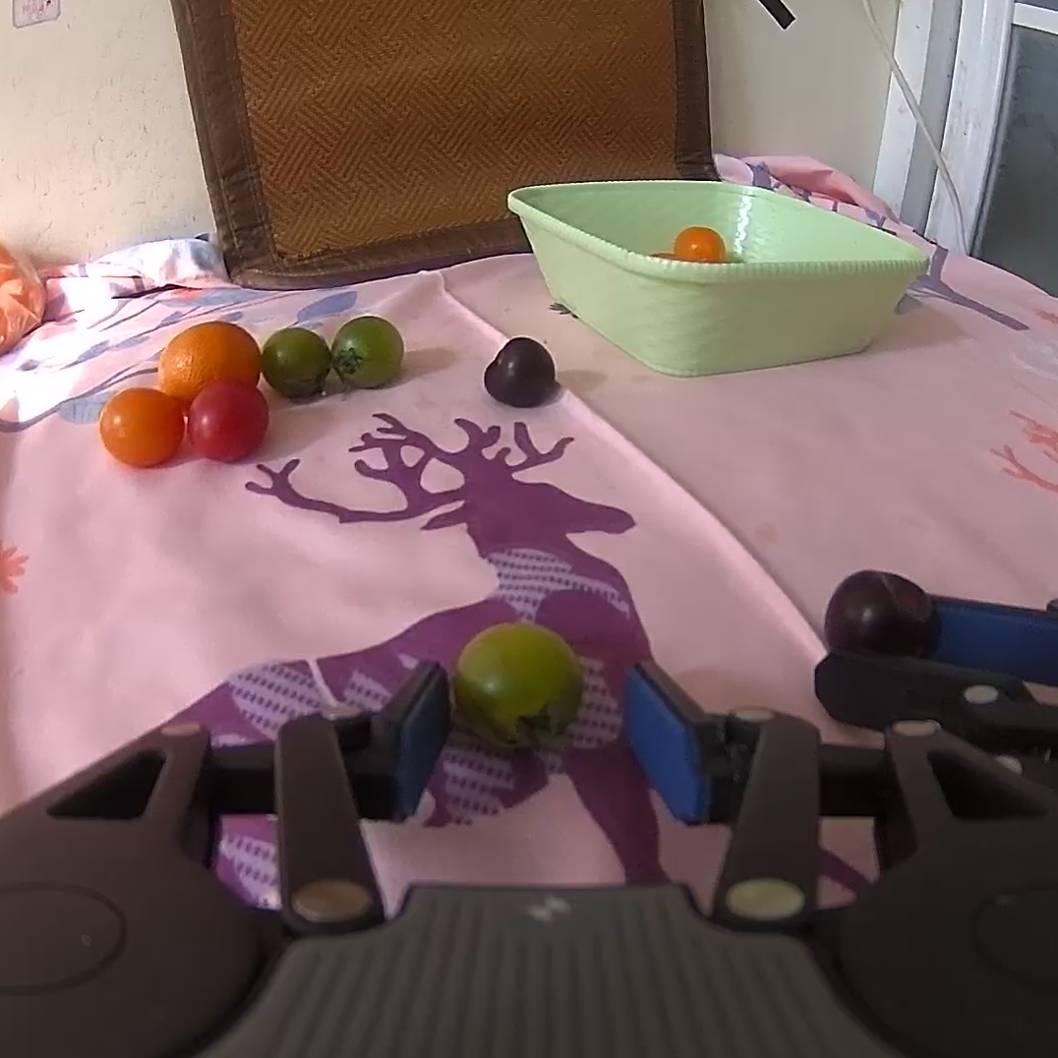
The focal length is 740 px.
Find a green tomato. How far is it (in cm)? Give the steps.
Pixel: (518, 686)
Edges: (519, 621), (519, 749)
Apparent size = 749 - 621 = 128 px
Physical size ~ 2.7 cm
Depth = focal length * physical size / apparent size = 740 * 2.7 / 128 = 15.6 cm
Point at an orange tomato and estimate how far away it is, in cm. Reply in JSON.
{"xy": [143, 428], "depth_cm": 22.4}
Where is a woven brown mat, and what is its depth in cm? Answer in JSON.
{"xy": [442, 52], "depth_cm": 42.4}
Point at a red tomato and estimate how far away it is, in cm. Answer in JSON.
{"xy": [228, 421], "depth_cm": 22.8}
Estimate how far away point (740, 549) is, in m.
0.202
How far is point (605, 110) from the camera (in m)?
0.491
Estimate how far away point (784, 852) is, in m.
0.065
